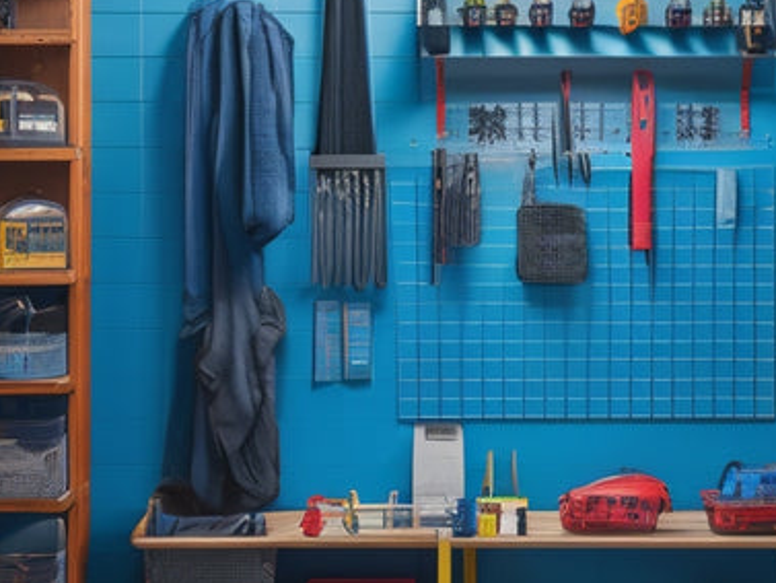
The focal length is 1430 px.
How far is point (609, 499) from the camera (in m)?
4.445
